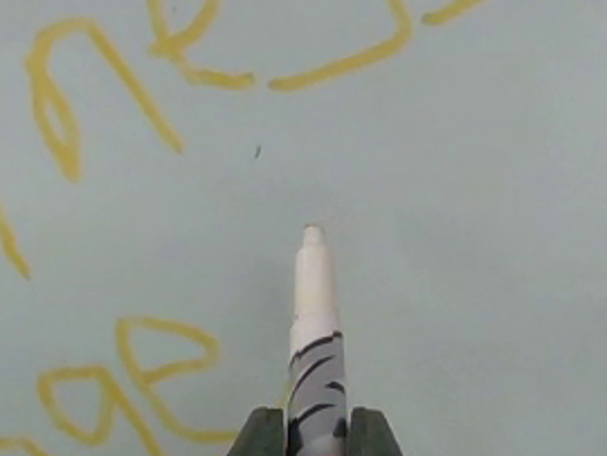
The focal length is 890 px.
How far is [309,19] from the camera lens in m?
0.205

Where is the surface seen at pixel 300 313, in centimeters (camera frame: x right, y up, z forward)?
(-0.1, -1.6, 16.2)

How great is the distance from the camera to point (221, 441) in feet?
0.780

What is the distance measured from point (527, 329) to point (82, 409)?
0.120 metres

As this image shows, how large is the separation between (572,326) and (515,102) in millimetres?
64

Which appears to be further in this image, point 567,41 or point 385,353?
point 385,353

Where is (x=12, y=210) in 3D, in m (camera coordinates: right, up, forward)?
(-0.068, 0.004, 0.214)

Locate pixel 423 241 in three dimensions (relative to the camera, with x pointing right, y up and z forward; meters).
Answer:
(0.031, -0.004, 0.224)

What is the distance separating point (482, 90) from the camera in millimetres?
213

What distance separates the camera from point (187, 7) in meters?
0.203

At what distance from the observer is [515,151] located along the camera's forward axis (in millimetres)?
218

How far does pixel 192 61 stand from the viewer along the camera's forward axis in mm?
207

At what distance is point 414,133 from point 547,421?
93 mm

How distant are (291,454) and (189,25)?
110 millimetres

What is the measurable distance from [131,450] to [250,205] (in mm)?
76

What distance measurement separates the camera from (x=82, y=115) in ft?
0.685

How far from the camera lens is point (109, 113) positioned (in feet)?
0.685

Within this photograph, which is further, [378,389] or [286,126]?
[378,389]

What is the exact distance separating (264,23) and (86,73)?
0.041 m

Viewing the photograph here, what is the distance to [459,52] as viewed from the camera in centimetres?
21.0

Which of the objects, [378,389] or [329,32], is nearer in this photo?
[329,32]
